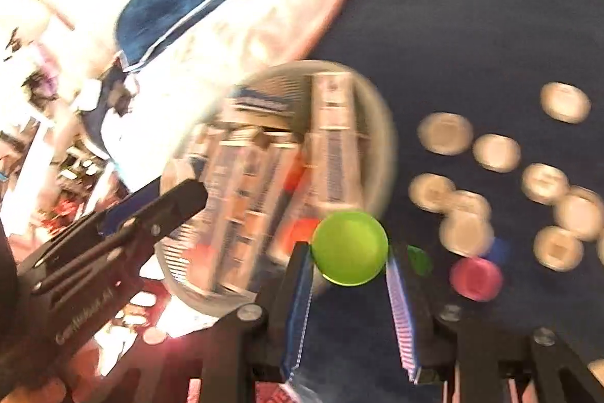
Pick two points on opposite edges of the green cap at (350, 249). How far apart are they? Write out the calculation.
Actual size ≈ 3.1 cm
Opposite edges: (343, 210), (357, 286)
Size in pixels = √((357 - 343)² + (286 - 210)²) = 77 px
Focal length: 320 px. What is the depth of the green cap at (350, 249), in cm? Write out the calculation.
Distance from the camera = focal length · actual size / size in pixels = 320 · 3.1 / 77 = 12.9 cm
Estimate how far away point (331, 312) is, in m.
0.254
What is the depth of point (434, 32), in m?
0.356
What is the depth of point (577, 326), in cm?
16.6
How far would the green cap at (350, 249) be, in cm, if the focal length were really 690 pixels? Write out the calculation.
Distance from the camera = focal length · actual size / size in pixels = 690 · 3.1 / 77 = 27.8 cm
